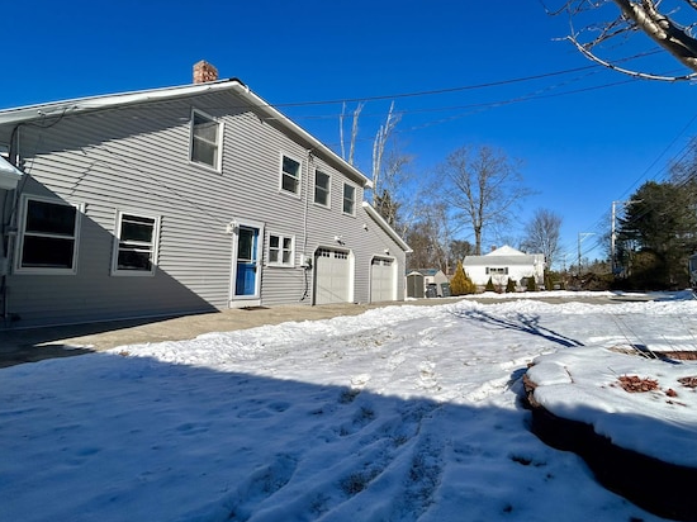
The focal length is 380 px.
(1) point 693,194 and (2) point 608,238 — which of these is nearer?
(1) point 693,194

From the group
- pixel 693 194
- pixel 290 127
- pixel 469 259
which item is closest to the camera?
pixel 290 127

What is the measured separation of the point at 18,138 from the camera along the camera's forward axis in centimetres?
629

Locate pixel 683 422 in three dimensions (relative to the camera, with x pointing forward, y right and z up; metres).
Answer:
(1.79, 1.61, -0.78)

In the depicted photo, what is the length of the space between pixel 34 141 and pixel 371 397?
709 cm

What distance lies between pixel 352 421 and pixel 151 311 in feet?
22.6

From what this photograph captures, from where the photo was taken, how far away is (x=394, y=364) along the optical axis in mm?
4391

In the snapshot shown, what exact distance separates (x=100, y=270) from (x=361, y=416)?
6.66 metres

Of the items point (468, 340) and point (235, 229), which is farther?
point (235, 229)

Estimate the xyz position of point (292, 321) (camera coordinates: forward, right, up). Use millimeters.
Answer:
(8227, -1194, -1286)

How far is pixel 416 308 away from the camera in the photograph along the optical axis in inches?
453

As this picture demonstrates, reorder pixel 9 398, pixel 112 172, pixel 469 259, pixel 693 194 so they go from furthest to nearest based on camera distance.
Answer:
pixel 469 259
pixel 693 194
pixel 112 172
pixel 9 398

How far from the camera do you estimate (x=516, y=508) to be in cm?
164

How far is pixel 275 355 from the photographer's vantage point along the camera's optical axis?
5139 mm

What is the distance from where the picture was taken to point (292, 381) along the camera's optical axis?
3793 millimetres

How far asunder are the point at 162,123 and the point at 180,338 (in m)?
5.18

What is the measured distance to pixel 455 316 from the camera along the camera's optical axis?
8810mm

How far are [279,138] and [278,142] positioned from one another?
0.16 metres

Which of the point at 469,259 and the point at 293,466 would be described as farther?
the point at 469,259

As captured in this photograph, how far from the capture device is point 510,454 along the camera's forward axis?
212cm

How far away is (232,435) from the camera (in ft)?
8.38

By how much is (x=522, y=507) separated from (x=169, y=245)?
27.9 feet

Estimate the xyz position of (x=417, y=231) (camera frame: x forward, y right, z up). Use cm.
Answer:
(3929, 720, 309)
